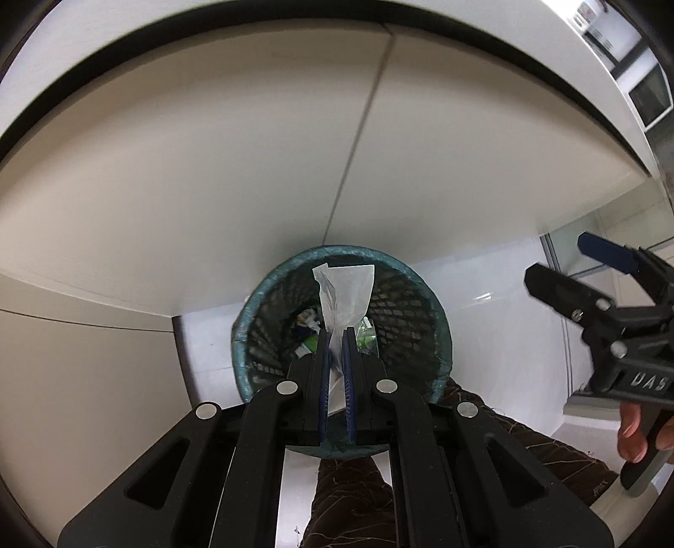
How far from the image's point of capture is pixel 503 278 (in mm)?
943

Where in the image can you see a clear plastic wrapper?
(343,295)

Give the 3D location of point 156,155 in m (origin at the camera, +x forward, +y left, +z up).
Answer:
(0.119, 0.110, 0.075)

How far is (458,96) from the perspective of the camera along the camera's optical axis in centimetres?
12.9

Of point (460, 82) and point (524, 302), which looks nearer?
point (460, 82)

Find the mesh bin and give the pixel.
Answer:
(424, 311)

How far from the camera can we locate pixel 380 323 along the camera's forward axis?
1.573ft

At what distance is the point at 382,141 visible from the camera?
0.570 feet

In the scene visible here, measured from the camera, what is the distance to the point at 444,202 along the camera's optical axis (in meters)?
0.321

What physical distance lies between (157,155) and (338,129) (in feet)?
0.388

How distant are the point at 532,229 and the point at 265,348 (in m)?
0.857

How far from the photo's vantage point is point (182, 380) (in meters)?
0.605

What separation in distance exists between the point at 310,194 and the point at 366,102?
0.111 meters

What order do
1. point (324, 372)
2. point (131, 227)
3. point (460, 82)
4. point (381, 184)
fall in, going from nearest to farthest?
1. point (324, 372)
2. point (460, 82)
3. point (131, 227)
4. point (381, 184)

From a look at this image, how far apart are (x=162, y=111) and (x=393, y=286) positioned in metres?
0.347

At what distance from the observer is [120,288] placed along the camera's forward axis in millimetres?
309

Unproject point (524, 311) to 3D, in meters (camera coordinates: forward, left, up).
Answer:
(0.932, -0.854, -0.155)

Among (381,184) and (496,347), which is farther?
(496,347)

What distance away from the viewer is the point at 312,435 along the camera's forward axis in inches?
2.55
